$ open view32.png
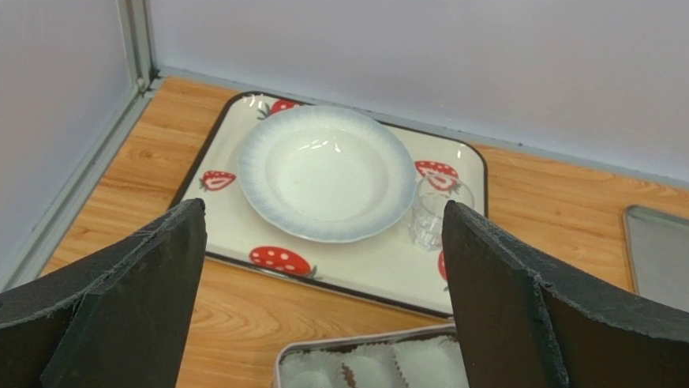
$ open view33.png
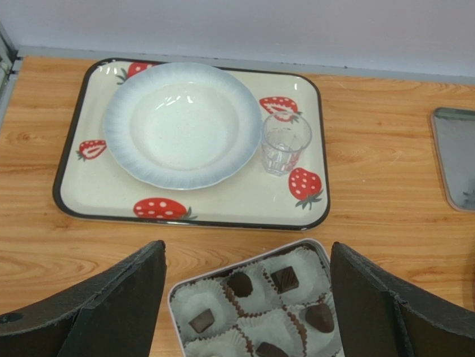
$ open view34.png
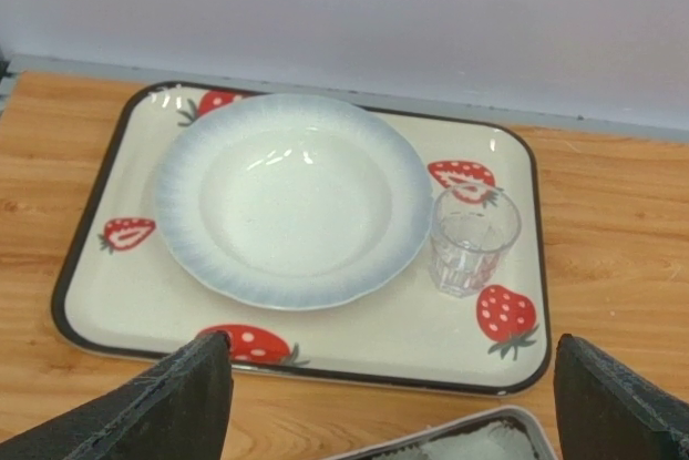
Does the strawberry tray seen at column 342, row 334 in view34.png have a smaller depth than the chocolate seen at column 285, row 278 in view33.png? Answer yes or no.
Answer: No
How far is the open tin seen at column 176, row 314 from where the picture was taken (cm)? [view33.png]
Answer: 39.5 cm
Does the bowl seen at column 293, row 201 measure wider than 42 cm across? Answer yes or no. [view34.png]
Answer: No
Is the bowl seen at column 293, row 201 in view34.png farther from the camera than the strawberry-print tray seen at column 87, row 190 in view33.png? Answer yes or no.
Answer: Yes
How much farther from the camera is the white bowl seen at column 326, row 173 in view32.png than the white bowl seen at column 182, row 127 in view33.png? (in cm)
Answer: 11.0 cm
